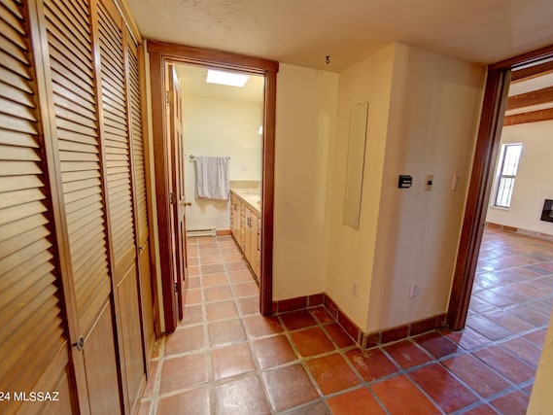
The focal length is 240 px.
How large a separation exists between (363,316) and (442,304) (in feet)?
2.65

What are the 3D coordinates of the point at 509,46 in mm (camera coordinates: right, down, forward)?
(1461, -1008, 1470)

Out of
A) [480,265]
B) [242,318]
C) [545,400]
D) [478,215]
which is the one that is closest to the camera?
[545,400]

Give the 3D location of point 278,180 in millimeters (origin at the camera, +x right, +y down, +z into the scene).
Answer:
(24, -232, 2083)

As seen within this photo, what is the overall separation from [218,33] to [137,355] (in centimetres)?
195

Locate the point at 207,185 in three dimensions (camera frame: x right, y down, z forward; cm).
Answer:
(-119, -39, 432)

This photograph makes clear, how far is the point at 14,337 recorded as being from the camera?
0.52m

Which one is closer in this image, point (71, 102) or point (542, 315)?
point (71, 102)

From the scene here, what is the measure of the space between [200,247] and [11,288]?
11.6ft

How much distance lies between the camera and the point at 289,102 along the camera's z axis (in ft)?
6.54

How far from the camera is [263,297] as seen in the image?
2.23 metres

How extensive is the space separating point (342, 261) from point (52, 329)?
1895 millimetres

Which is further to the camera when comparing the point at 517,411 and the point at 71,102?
the point at 517,411

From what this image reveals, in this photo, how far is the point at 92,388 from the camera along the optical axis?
88cm

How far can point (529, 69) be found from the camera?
6.24 feet

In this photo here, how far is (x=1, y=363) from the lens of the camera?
485mm

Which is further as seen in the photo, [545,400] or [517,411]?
[517,411]

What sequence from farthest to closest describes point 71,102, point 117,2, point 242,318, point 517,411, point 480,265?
point 480,265
point 242,318
point 517,411
point 117,2
point 71,102

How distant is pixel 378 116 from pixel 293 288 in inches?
64.7

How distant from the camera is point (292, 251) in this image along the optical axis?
7.41 feet

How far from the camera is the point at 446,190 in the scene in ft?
6.07

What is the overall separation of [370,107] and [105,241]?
1.76m

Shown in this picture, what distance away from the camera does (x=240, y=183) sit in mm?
4589
